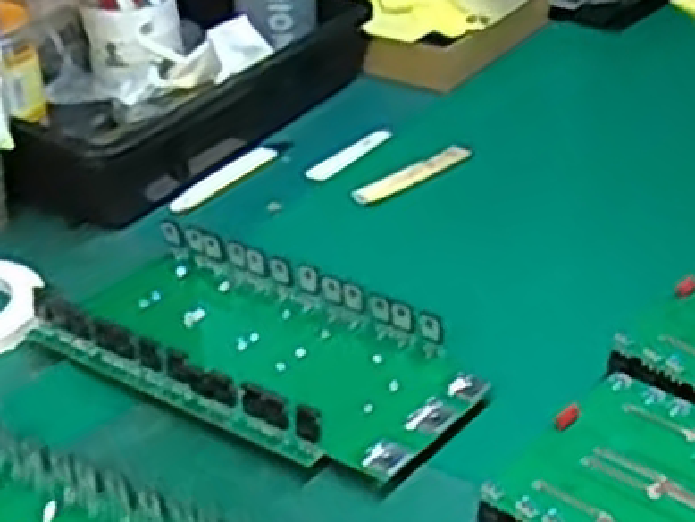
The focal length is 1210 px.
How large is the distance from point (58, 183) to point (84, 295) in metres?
0.132

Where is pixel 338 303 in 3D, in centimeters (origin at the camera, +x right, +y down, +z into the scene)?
(-0.5, 2.8, 80.7)

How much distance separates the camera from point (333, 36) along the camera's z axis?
3.642ft

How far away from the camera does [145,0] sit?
1122 mm

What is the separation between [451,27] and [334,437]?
2.011 ft

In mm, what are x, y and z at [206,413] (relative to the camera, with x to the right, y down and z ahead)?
(-82, 91, 726)

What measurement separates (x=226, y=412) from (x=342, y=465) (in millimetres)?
82

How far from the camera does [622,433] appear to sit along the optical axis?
659 millimetres

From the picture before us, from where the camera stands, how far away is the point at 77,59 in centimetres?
112.2

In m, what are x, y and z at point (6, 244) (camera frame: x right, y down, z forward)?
(-0.246, -0.012, 0.921)

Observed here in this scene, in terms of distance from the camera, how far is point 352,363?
762mm

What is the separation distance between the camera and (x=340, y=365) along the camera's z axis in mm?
762

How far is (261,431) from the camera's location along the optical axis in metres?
0.709

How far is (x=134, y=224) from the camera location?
92.8cm

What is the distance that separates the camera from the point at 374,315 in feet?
2.584
